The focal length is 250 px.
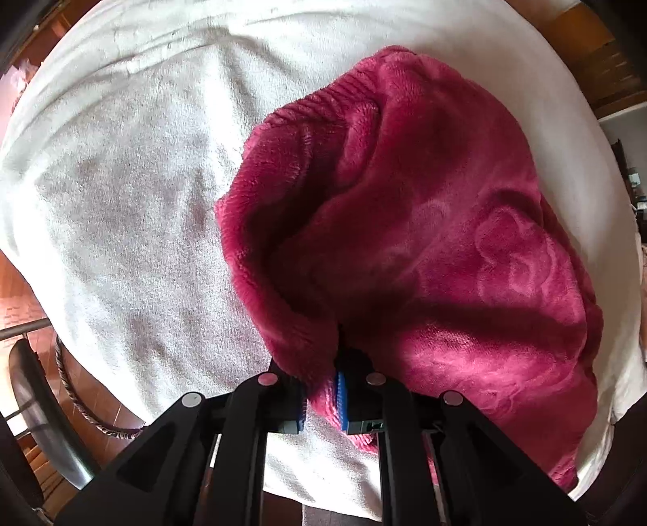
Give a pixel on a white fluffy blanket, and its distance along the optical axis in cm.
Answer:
[133,210], 13.8 cm

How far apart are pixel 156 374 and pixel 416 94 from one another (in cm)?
23.7

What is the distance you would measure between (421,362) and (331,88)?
0.15 meters

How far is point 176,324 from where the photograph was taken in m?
0.15

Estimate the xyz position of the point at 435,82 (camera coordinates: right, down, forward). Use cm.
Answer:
(6.1, -9.9, 9.4)

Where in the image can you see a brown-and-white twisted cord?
(77, 401)

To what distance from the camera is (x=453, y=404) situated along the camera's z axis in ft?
0.20

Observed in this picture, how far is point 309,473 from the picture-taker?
0.17 meters

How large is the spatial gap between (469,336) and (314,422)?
0.12 metres

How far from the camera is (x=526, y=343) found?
4.77 inches

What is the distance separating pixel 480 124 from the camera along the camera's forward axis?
0.348 feet

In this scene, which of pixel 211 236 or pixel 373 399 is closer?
pixel 373 399

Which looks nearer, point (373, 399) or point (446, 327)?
point (373, 399)

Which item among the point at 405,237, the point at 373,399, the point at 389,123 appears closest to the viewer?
the point at 373,399

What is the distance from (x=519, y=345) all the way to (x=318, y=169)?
6.48 inches

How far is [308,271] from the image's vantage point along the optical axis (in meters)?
0.11

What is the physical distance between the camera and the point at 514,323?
128 mm

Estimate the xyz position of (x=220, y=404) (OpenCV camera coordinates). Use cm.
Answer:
(-3.4, 4.5, 7.0)

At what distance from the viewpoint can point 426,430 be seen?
2.49 inches
